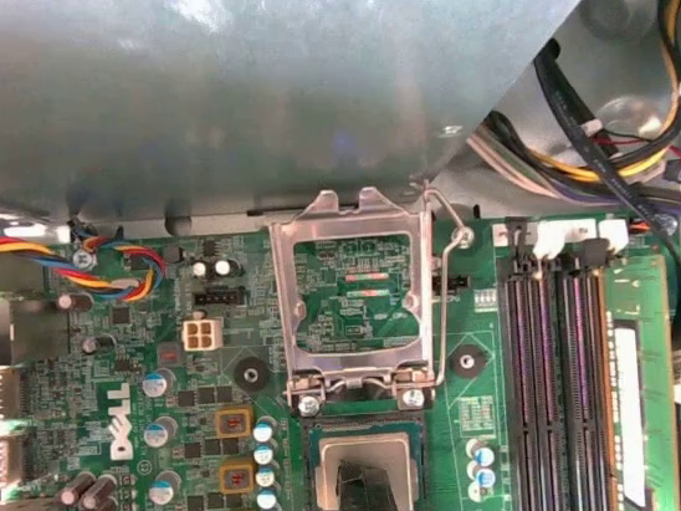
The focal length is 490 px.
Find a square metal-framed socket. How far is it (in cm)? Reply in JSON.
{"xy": [316, 373], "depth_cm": 16.8}
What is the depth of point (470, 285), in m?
0.174
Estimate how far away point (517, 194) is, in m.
0.184
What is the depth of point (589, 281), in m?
0.167
